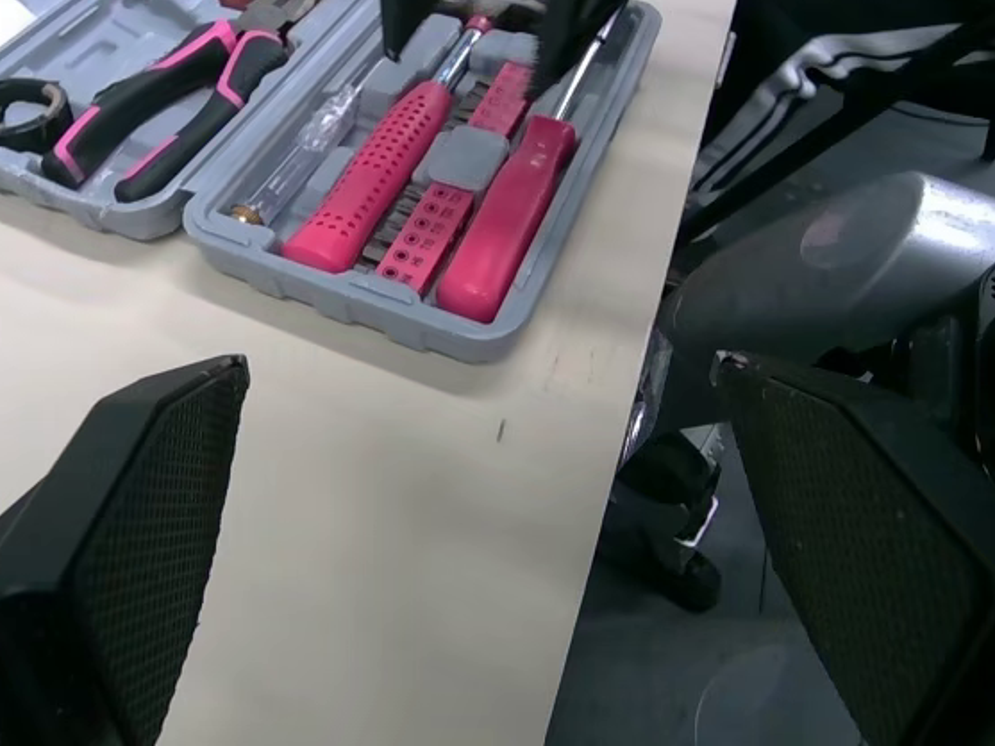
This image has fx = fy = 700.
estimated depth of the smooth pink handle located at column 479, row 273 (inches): 9
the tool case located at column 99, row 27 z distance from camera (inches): 13
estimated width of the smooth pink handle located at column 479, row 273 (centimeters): 2
